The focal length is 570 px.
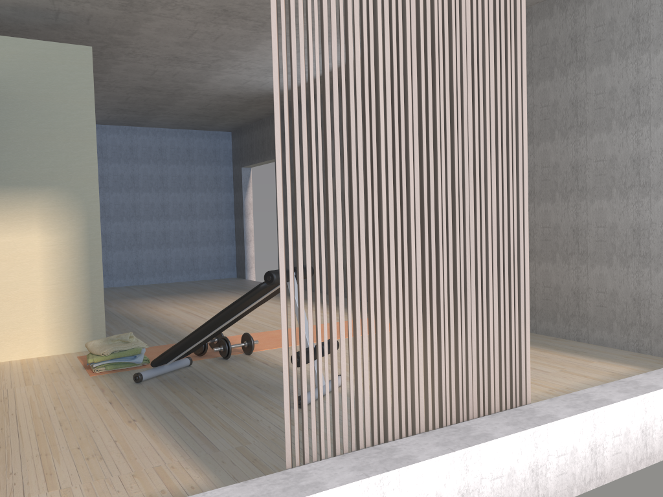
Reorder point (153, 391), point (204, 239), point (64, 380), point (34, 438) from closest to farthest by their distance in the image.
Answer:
1. point (34, 438)
2. point (153, 391)
3. point (64, 380)
4. point (204, 239)

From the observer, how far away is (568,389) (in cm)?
333

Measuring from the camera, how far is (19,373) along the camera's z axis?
410cm

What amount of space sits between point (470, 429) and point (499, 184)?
919mm

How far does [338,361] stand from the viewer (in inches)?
164

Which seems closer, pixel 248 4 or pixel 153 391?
pixel 153 391

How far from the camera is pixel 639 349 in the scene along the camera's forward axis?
4143 millimetres

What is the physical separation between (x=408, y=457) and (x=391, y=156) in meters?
0.98

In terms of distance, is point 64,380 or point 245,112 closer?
point 64,380

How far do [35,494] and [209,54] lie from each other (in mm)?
4707

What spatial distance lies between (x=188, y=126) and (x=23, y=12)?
5.52m

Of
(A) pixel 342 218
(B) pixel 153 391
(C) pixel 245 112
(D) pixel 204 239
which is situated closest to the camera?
(B) pixel 153 391

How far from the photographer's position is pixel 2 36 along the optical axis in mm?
4408

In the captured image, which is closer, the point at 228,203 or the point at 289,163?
the point at 289,163

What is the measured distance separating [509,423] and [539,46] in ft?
12.1

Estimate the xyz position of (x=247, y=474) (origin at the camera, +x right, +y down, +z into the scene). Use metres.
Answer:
(-0.34, 0.92, 2.33)

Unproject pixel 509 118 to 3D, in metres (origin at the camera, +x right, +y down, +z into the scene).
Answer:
(0.69, -0.50, 2.23)

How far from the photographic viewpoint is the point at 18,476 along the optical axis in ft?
7.78

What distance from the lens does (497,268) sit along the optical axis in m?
2.26

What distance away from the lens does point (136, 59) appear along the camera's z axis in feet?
19.7

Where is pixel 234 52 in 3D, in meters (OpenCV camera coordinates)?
(-0.99, -2.00, 5.86)

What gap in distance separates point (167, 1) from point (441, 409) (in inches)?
152

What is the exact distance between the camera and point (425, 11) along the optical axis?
204cm
